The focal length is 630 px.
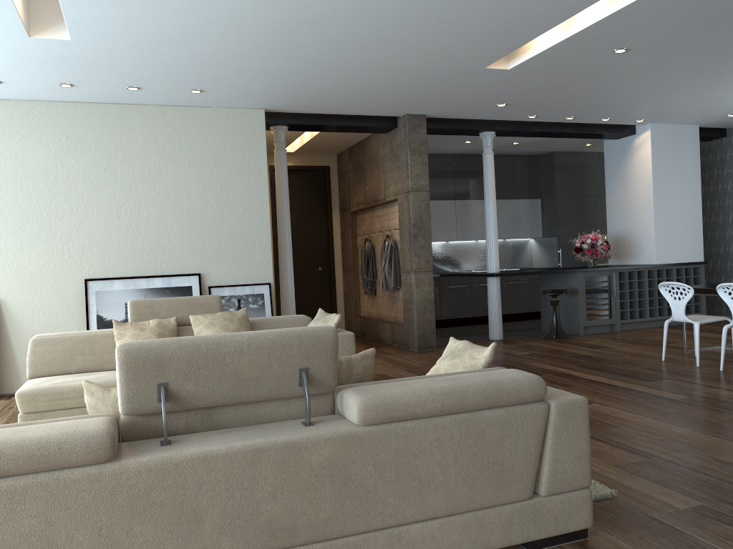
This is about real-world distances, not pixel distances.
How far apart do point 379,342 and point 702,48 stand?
5.43 m

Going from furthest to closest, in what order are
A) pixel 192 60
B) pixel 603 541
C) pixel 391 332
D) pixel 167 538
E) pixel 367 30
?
pixel 391 332
pixel 192 60
pixel 367 30
pixel 603 541
pixel 167 538

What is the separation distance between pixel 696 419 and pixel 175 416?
3.61 meters

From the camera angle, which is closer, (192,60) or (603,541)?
(603,541)

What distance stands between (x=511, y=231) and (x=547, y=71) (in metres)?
5.43

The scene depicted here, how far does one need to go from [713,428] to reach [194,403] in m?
3.42

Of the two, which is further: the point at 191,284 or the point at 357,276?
the point at 357,276

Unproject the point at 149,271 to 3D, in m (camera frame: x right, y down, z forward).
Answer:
(-2.35, -0.03, 6.89)

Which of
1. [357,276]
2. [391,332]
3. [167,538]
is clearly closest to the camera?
[167,538]

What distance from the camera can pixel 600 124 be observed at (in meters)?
9.28

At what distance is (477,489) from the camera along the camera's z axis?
241 cm

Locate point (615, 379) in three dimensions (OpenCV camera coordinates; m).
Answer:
(2.27, 0.96, 5.78)

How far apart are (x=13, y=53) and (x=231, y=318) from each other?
2.77 meters

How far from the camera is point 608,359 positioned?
6858 millimetres

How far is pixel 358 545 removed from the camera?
2245mm

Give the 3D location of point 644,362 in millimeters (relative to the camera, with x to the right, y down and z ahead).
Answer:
(2885, 910, 6585)

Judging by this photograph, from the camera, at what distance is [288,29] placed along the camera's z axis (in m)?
4.89

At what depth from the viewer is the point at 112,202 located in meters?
6.76

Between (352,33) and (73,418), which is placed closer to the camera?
(73,418)

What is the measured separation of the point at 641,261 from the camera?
955 cm

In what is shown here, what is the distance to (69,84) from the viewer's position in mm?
6018

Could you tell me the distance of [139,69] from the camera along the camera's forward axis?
18.7ft

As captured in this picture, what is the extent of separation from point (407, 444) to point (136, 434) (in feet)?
3.18
